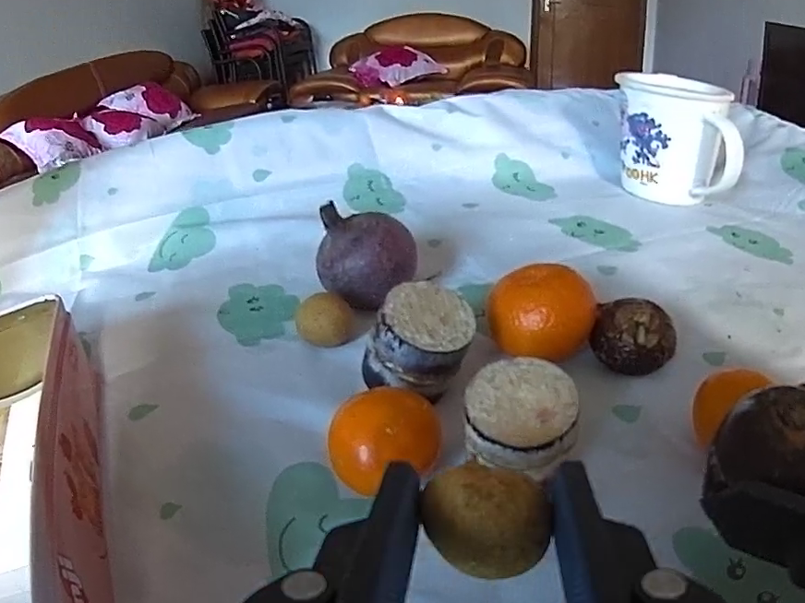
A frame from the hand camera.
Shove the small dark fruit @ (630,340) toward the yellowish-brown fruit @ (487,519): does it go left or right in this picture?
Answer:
left
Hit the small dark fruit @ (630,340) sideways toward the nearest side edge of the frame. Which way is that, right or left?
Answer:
right
